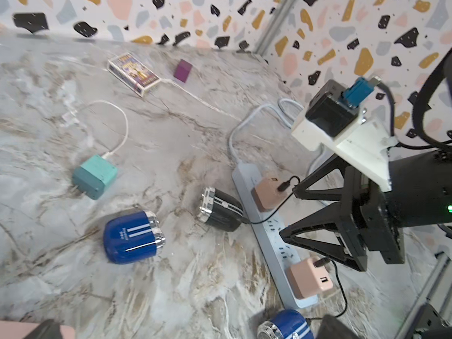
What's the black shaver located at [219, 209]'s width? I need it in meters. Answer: 0.051
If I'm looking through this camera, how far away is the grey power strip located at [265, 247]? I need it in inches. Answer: 15.5
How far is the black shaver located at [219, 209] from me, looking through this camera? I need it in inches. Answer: 14.7
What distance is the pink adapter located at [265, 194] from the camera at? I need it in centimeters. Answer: 39.5
